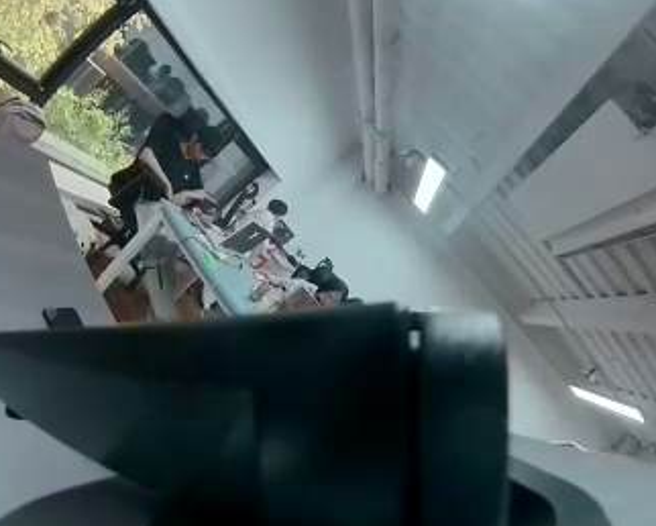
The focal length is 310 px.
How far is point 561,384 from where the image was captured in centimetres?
358.0

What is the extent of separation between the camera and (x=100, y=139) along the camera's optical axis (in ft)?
7.145

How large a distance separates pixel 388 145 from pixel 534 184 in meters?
1.688

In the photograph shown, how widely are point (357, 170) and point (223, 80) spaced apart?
255.6 centimetres

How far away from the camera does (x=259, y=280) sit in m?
1.999

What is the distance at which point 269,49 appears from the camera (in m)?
2.346

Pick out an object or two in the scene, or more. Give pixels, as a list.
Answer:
- telephone (204, 400)

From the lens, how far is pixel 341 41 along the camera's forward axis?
2.684m

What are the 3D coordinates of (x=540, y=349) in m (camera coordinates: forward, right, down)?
(3.735, 3.087, 1.248)

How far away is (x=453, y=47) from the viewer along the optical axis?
2004mm

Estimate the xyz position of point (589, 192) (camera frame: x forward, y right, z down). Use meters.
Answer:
(1.530, 1.639, -0.481)

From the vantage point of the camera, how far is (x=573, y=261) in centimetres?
251.1

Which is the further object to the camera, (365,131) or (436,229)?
(436,229)

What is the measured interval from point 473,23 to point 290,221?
318.2cm

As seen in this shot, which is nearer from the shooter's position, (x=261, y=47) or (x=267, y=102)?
(x=261, y=47)

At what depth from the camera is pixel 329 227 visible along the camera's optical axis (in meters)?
4.268

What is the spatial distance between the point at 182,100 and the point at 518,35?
262.3 cm

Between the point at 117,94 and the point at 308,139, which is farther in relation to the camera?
the point at 308,139
